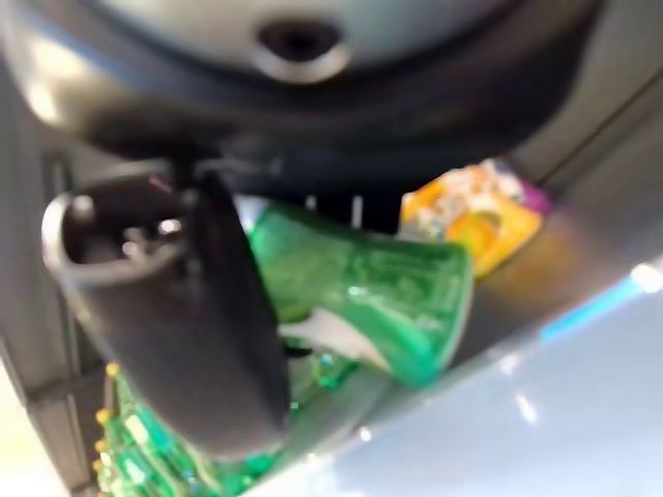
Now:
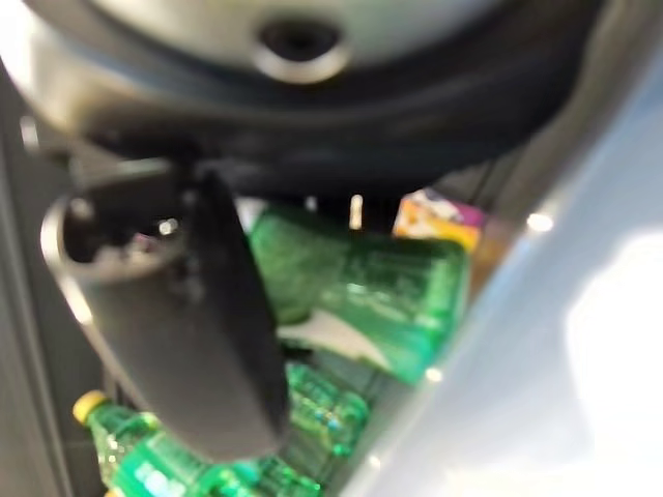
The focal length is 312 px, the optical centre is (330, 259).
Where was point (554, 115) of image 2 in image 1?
on the gripper
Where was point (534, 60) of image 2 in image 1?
on the gripper
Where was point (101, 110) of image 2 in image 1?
on the gripper
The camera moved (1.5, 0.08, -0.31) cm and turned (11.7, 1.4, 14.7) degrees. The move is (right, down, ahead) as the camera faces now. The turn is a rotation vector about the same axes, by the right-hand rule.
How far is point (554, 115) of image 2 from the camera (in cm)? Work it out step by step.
Match in image 1: it moves with the camera, so can't triangulate
Depth ≈ 5.4 cm
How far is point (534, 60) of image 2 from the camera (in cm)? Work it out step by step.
Match in image 1: it moves with the camera, so can't triangulate
Depth ≈ 4.5 cm
